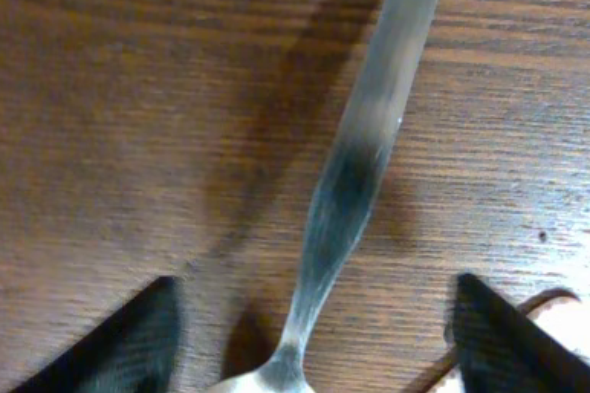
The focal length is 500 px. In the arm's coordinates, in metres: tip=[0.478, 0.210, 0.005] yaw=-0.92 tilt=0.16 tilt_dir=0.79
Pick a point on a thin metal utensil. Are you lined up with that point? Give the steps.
Thin metal utensil: at (350, 182)
Spot straight below the gripper: (316, 269)
Error right in the picture: about 0.008 m
Error up in the picture: about 0.018 m
Picture right, in the arm's axes = (cos(yaw), sin(yaw)) = (cos(-0.92), sin(-0.92)) = (0.606, -0.796)
Picture up, in the arm's axes = (-sin(yaw), cos(yaw)) = (0.796, 0.606)
Move = error right * picture right + error up * picture up = 0.008 * (0.606, -0.796) + 0.018 * (0.796, 0.606) = (0.019, 0.005) m
Goal = tip + move = (0.478, 0.210) + (0.019, 0.005) = (0.497, 0.215) m
Length of the move = sqrt(0.019^2 + 0.005^2) = 0.01965 m
Lined up (within 0.02 m)? 0.01965 < 0.02, so yes
